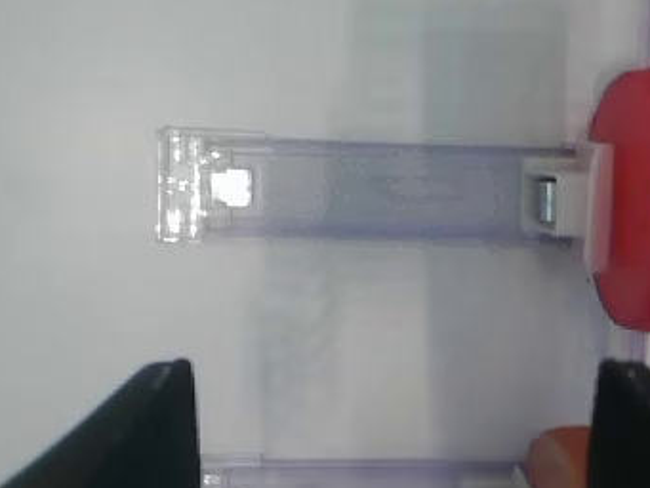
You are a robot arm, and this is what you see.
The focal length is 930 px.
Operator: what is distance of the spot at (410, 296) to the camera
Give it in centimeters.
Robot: The depth is 33.2cm.
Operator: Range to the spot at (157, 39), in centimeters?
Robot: It's 31.6cm away.
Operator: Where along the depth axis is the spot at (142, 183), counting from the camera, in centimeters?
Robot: Approximately 32.3cm.
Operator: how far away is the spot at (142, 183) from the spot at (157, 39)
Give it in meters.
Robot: My estimate is 0.049m.
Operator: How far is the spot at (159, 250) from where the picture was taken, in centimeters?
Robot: 32.6cm, roughly.
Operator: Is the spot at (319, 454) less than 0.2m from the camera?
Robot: nope
